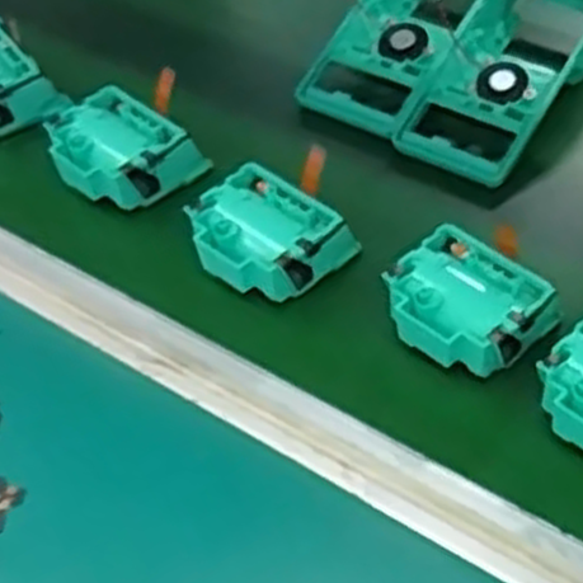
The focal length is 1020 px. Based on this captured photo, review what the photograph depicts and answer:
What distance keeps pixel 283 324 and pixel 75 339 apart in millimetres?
114

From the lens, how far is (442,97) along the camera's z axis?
667 mm

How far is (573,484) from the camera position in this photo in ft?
1.588

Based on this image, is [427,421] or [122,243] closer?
[427,421]

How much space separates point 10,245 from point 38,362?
113mm

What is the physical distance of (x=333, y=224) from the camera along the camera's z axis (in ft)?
1.866

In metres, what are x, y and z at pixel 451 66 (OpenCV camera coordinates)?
(0.107, -0.149, 0.682)

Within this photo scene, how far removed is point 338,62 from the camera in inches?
27.81

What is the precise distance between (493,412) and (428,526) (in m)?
0.078

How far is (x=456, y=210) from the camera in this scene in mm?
619

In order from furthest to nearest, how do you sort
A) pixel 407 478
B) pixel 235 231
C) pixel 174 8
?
pixel 174 8 → pixel 235 231 → pixel 407 478

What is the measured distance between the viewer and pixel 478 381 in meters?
0.522

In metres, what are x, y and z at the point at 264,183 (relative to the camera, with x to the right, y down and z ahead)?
(-0.015, -0.063, 0.598)

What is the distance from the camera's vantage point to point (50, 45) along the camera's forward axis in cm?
77.5

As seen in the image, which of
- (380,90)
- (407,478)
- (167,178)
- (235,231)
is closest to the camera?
(407,478)

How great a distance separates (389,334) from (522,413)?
0.083 metres

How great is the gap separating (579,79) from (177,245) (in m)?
0.296

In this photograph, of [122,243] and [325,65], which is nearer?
[122,243]

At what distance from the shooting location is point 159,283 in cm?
61.1

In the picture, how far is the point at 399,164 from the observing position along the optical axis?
25.76 inches

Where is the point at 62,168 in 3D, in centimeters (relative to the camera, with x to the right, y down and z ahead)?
(-13.8, -7.4, 62.6)
